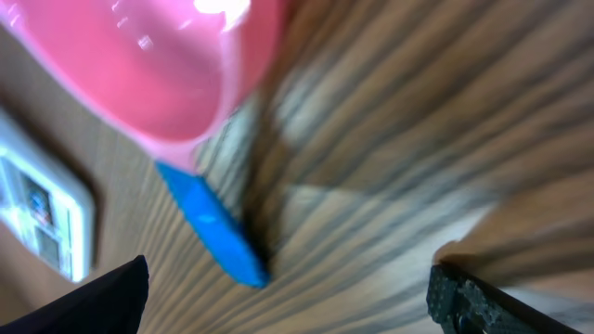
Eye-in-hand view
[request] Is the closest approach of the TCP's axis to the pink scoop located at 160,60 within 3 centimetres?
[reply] no
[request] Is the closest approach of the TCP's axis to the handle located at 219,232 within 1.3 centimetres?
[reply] no
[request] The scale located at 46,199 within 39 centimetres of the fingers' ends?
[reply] yes
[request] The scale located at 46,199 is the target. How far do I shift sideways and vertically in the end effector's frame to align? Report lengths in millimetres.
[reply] left 167 millimetres and down 32 millimetres
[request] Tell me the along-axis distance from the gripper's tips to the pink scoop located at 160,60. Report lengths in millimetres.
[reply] roughly 28 millimetres
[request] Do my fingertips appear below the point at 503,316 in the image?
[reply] no
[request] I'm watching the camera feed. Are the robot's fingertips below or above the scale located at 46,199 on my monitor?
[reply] below
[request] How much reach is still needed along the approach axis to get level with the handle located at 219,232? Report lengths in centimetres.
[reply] roughly 2.5 centimetres
